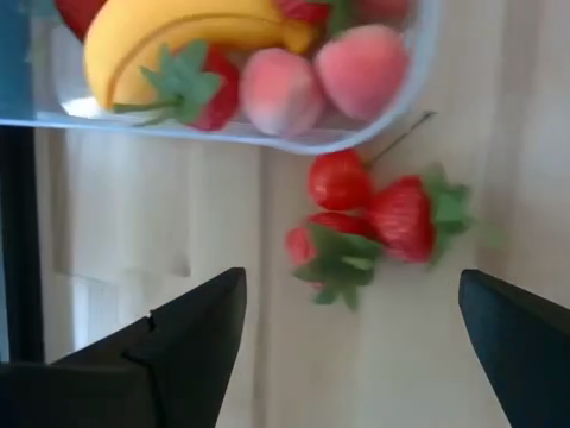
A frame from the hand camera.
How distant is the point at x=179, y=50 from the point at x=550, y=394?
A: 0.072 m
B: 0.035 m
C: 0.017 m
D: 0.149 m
D

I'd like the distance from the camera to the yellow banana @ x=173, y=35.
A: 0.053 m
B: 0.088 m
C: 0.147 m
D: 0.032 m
C

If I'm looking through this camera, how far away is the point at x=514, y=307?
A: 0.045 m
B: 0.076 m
B

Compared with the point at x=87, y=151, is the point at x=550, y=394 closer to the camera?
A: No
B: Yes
B

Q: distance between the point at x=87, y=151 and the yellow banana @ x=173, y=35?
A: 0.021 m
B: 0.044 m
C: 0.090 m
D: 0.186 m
C

